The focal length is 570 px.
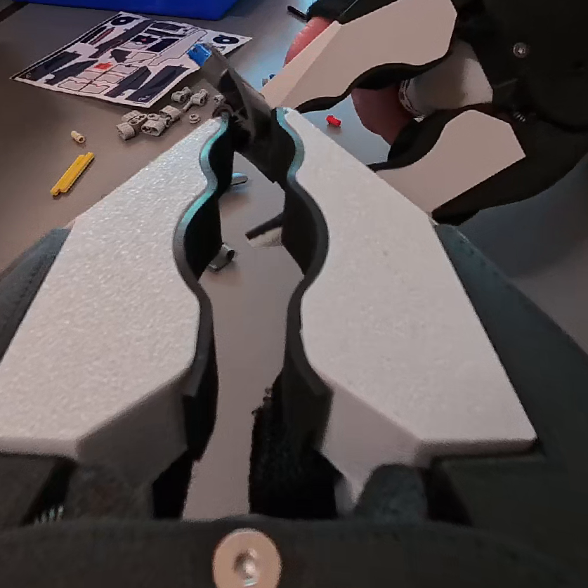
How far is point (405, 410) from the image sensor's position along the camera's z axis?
0.235 feet

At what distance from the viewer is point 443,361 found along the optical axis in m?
0.077

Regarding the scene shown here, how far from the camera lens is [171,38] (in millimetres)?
477

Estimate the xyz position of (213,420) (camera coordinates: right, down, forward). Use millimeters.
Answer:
(-33, 47, 239)

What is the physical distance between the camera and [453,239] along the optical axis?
0.094m

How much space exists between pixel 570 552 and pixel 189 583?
0.036m

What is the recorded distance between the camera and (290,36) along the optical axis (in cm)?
47.6

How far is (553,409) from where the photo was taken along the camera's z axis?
7.3 cm

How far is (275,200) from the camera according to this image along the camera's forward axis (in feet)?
1.092

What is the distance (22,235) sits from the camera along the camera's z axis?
319mm

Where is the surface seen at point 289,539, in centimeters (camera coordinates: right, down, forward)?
(-0.1, 2.1, 5.7)

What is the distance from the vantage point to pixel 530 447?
2.76 inches

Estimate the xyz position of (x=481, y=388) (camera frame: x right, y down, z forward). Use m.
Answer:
(0.022, 0.010, 0.074)
